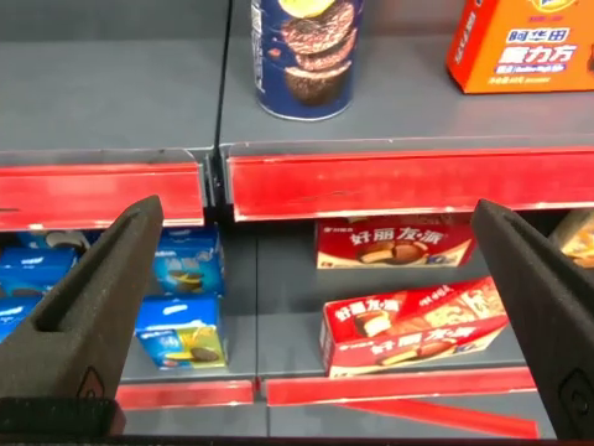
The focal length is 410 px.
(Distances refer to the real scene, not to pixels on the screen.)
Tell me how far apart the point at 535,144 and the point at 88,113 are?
295 mm

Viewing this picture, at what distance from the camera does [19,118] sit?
26.4cm

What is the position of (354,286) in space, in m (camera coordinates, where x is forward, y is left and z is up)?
(0.647, -0.092, -0.102)

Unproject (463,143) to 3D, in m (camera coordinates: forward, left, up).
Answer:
(0.259, -0.106, 0.051)

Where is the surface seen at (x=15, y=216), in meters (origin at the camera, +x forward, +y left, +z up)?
(0.252, 0.179, 0.004)

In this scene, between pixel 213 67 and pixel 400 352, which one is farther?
pixel 400 352

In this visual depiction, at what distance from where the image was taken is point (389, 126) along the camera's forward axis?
26.4cm

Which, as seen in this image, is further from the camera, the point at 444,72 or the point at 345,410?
the point at 345,410

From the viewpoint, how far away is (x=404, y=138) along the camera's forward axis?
25.7cm

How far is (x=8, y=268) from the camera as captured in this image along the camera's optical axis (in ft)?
1.600

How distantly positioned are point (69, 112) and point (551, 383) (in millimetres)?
297

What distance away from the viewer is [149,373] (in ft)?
1.781

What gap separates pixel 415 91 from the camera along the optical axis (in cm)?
28.8

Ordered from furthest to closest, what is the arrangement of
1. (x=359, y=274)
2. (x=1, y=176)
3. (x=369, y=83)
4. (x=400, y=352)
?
(x=359, y=274)
(x=400, y=352)
(x=369, y=83)
(x=1, y=176)

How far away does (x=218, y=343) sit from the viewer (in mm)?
507

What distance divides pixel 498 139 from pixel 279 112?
0.465 ft

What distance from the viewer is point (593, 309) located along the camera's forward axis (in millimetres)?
84

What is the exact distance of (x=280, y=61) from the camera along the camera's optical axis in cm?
23.8

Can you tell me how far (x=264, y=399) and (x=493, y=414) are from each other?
1.072 ft

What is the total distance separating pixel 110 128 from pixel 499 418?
2.022 ft

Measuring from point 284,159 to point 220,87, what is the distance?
0.083 m

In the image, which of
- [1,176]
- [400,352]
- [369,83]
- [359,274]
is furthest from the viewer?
[359,274]

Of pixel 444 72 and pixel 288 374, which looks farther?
pixel 288 374
